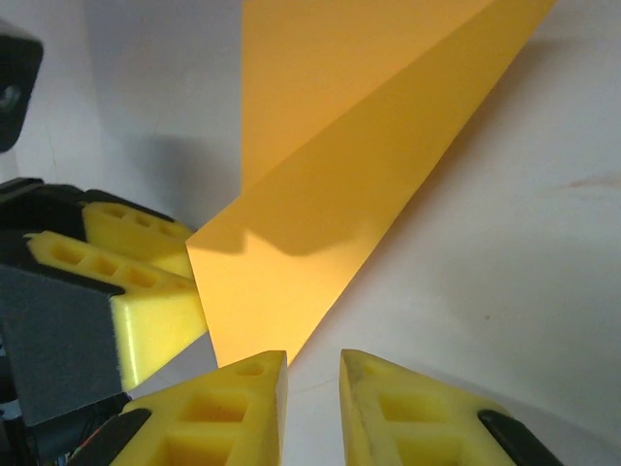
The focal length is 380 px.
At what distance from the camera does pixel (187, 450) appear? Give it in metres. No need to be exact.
Around 0.06m

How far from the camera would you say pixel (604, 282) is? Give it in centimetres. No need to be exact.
Around 8cm

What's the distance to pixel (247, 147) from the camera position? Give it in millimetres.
Around 153mm

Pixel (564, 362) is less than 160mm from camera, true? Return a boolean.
True

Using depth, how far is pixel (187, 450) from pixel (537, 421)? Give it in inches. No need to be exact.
Around 3in

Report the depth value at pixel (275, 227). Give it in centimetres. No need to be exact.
Around 12cm

